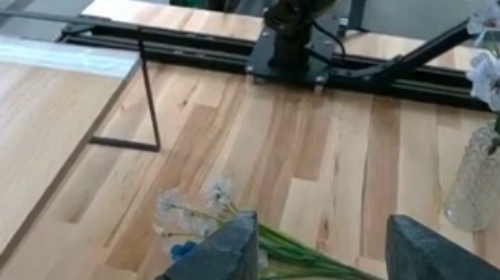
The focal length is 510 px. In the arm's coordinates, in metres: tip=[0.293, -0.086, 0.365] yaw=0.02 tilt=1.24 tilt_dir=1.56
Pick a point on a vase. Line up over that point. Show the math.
Vase: pixel (492, 151)
Where the gripper would land: below the picture
Offset right in the picture ≈ 0.220 m
Offset up in the picture ≈ 0.324 m
Picture right, in the arm's axes = (cos(yaw), sin(yaw)) = (cos(0.02), sin(0.02)) = (1.000, 0.020)
Picture up, in the arm's axes = (-sin(yaw), cos(yaw)) = (-0.020, 1.000)
Move = offset right × picture right + offset up × picture up = 0.220 × (1.000, 0.020) + 0.324 × (-0.020, 1.000) = (0.214, 0.328) m
Target = tip + move = (0.293, -0.086) + (0.214, 0.328) = (0.507, 0.242) m
Distance to move = √(0.214² + 0.328²) = 0.392 m
Lined up to begin with (within 0.02 m)? 0.392 ≥ 0.02, so no
